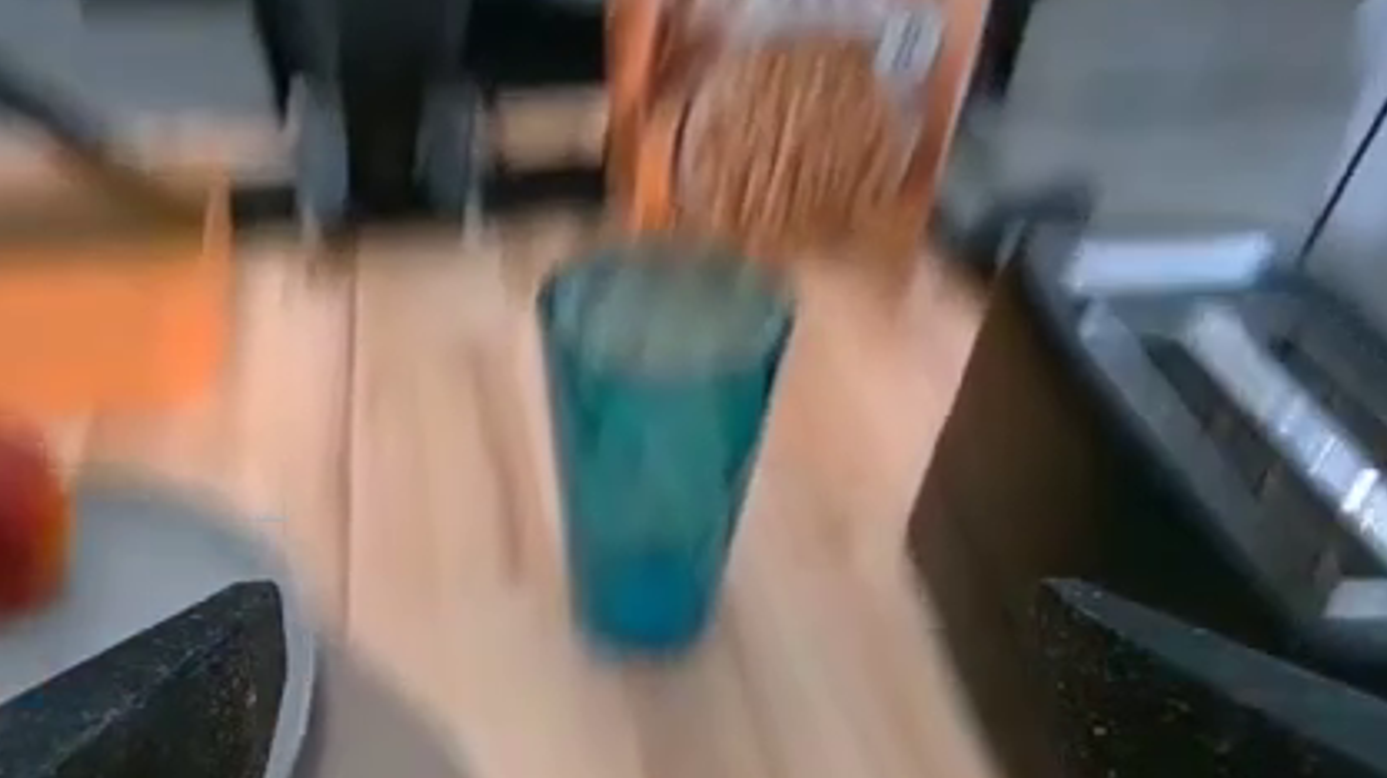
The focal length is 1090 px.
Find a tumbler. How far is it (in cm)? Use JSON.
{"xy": [660, 447], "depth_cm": 37.9}
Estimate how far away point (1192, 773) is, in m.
0.083
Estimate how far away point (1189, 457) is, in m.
0.312
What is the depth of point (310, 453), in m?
0.554
